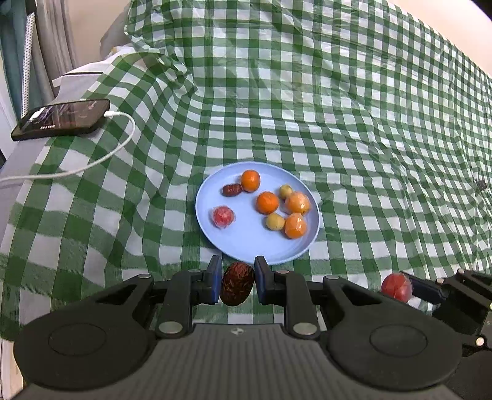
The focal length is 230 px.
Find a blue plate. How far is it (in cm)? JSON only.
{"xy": [246, 239], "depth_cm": 33.8}
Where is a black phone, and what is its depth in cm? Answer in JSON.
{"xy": [72, 118], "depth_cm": 22.9}
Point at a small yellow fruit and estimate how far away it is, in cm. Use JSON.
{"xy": [275, 222], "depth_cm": 34.2}
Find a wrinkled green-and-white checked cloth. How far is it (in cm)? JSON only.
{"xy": [349, 95], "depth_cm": 56.2}
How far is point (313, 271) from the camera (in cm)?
31.8
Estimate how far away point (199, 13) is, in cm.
42.6
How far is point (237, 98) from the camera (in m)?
0.561
